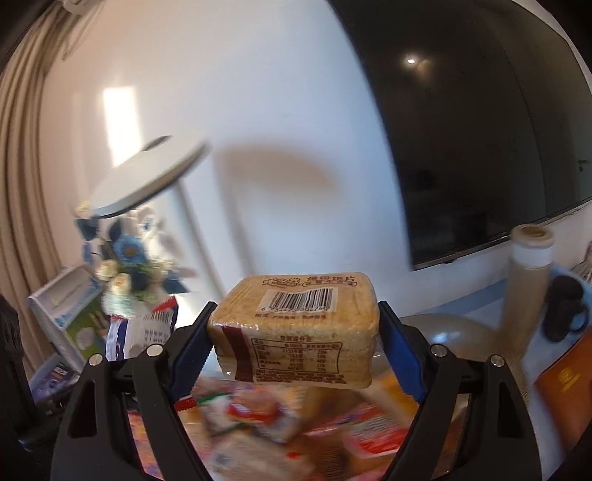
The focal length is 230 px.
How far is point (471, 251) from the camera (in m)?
0.250
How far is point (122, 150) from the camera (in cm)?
36.7
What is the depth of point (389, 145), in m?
0.237
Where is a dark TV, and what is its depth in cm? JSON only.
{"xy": [484, 167], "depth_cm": 21.7}
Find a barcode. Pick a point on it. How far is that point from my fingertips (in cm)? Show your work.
Where the fingertips would meet: at (297, 307), depth ≈ 12.9 cm
Barcode: at (315, 299), depth ≈ 9.7 cm
Forward = object depth - fingertip depth = 9.7 - 12.9 = -3.2 cm
Right of the fingertips ≈ 0.7 cm
Down from the fingertips ≈ -1.2 cm
Total distance = √(forward² + right² + down²) = √((-3.2)² + 0.7² + (-1.2)²) = 3.5 cm
